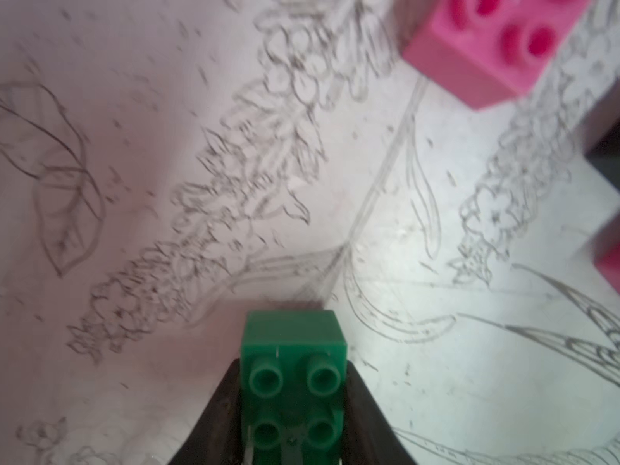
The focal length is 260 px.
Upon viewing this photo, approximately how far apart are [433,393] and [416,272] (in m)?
0.05

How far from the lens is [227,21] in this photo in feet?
0.27

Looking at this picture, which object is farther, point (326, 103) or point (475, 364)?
point (475, 364)

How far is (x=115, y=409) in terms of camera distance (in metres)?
0.11

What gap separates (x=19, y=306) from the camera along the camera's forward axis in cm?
9.8

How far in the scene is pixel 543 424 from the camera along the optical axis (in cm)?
11.7

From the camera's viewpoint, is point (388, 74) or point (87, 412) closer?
point (388, 74)

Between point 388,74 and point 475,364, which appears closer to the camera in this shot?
point 388,74

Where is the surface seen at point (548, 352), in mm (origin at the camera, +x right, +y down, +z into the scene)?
(94, 44, 110)

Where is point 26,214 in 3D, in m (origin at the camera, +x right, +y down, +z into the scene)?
(-0.106, -0.006, 0.091)

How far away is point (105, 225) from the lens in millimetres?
93

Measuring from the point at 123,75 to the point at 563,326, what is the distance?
18.3 centimetres

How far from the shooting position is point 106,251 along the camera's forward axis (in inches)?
3.74

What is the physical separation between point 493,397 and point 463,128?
10.2 cm

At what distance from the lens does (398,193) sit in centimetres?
9.5

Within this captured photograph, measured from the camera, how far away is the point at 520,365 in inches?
4.37

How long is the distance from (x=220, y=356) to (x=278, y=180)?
2.78 inches

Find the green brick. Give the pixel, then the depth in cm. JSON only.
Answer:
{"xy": [293, 346], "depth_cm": 7.5}
